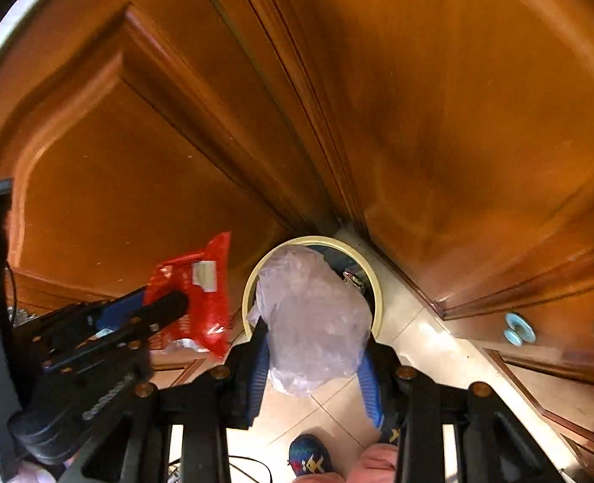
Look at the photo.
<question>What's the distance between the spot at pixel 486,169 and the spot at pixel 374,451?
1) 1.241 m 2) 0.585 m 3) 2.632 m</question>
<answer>2)</answer>
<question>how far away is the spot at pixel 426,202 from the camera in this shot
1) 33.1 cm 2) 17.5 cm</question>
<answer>2)</answer>
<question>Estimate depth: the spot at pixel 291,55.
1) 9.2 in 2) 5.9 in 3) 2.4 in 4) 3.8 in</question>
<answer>2)</answer>
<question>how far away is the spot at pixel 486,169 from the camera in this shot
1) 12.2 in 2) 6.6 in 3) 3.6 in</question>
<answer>3)</answer>
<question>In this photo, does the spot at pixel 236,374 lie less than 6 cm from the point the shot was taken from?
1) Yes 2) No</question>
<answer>2)</answer>
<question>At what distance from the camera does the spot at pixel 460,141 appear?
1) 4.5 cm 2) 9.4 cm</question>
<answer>2)</answer>
